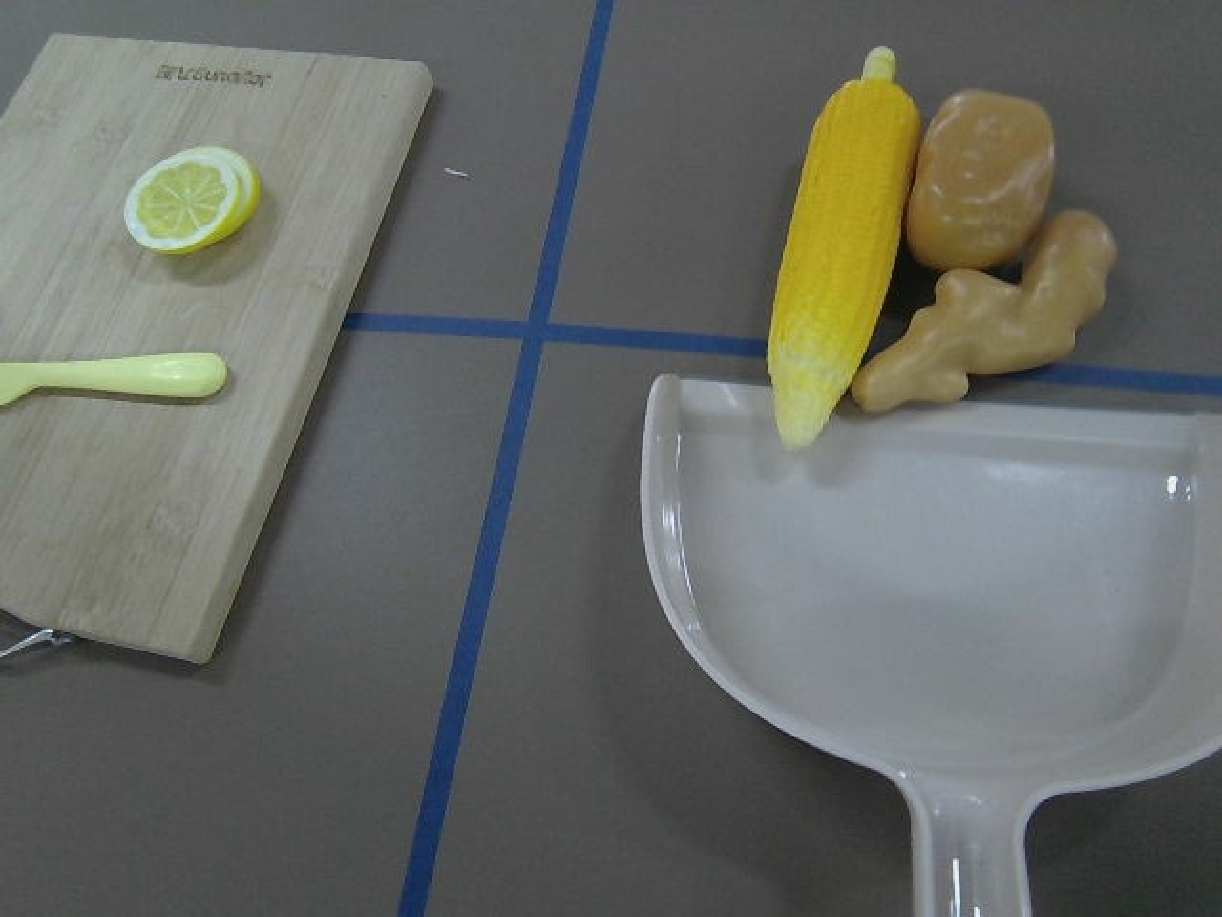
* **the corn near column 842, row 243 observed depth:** 37.0cm.
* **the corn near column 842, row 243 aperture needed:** 4.7cm.
